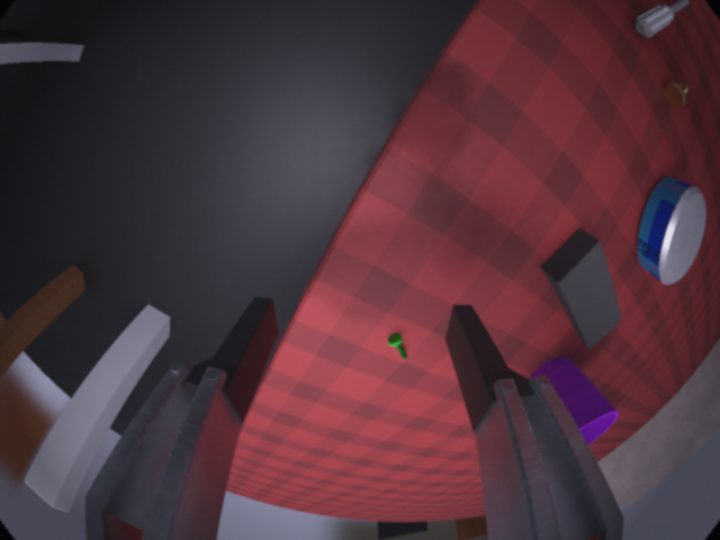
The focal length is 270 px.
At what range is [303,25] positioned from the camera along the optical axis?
0.574 metres

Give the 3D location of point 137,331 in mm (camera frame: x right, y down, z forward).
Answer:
(-1015, 280, 932)

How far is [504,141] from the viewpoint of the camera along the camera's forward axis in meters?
0.116

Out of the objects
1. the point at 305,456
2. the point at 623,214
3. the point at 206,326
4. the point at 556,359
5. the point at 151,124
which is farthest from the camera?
the point at 206,326

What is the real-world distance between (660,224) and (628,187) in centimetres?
3.8

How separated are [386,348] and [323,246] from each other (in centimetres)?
77.3

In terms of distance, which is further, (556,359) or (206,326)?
(206,326)

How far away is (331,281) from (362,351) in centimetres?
5.9

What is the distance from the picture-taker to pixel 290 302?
41.05 inches

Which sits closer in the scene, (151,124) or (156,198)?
(151,124)

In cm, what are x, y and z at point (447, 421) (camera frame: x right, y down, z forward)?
(8.7, 15.1, 23.3)

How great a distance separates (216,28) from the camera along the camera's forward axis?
0.550 m

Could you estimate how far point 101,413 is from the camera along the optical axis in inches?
22.56

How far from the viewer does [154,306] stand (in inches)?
42.67

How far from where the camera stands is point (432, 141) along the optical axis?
4.66 inches

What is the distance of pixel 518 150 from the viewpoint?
0.117 meters

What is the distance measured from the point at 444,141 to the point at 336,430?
0.860 feet
